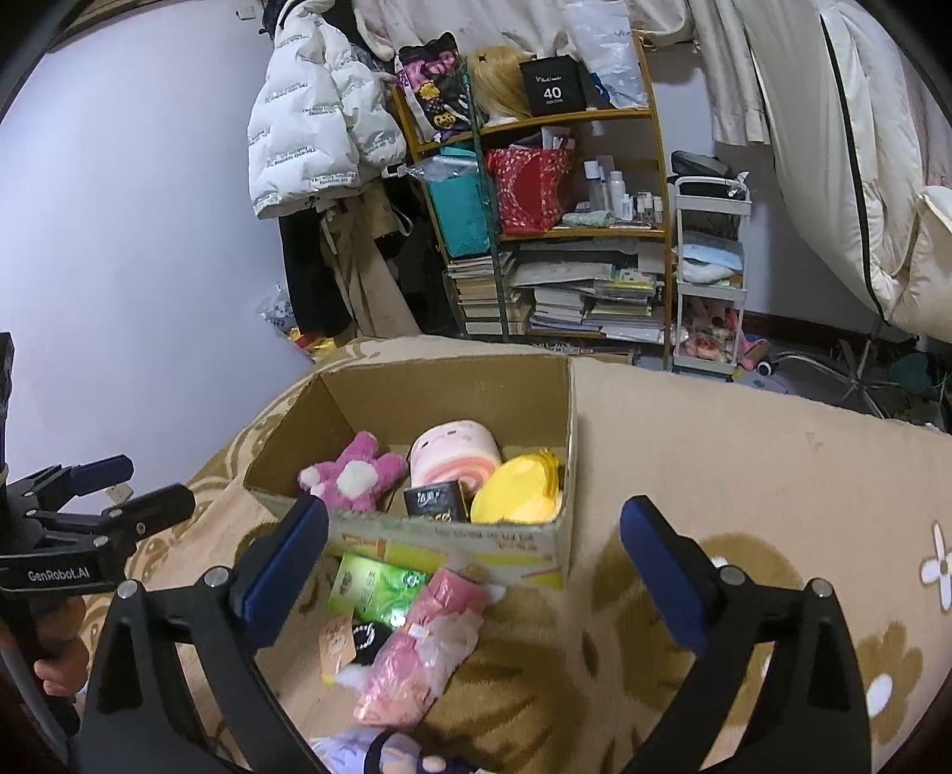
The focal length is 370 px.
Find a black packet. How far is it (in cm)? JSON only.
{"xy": [434, 503], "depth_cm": 27.1}
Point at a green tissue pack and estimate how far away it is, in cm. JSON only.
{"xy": [381, 586], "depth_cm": 24.4}
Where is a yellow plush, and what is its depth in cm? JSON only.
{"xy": [517, 490], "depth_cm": 24.4}
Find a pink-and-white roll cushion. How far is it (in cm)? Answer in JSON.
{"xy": [454, 455], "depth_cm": 28.9}
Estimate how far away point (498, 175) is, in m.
0.865
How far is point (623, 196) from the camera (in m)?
0.842
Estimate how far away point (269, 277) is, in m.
1.137
